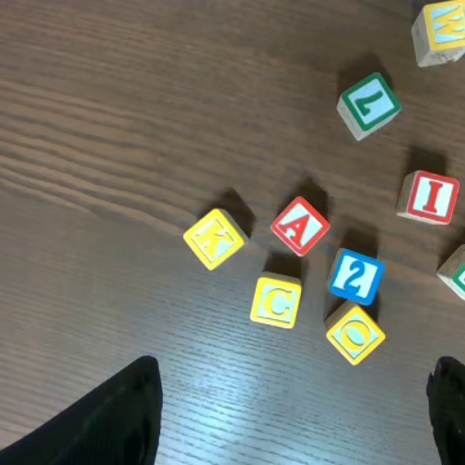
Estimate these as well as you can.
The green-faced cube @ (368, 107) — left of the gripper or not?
no
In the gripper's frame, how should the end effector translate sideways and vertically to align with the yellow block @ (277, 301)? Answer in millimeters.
left by 9 mm; down by 90 mm
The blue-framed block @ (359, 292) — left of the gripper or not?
no
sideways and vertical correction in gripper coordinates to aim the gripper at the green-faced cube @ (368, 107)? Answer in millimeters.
right by 50 mm; up by 25 mm
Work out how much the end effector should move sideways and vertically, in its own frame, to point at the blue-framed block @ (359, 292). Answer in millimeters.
right by 45 mm; down by 85 mm
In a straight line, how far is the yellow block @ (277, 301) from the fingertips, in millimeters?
182 mm
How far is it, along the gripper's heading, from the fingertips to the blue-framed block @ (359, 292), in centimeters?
16.0 cm
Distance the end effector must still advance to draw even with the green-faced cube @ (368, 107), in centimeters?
21.1 cm
